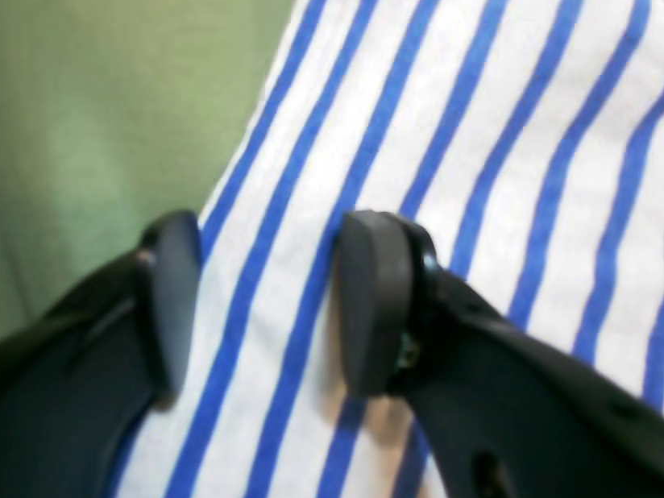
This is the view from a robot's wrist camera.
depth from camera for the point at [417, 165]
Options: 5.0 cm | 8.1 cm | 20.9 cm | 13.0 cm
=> 13.0 cm
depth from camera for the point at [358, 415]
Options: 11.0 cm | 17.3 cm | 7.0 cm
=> 11.0 cm
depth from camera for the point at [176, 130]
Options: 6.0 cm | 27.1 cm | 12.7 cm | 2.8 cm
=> 12.7 cm
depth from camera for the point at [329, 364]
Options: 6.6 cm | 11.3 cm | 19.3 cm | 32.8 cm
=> 11.3 cm
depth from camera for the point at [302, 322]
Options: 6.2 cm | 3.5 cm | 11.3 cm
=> 11.3 cm
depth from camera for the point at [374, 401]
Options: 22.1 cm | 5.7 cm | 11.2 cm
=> 11.2 cm
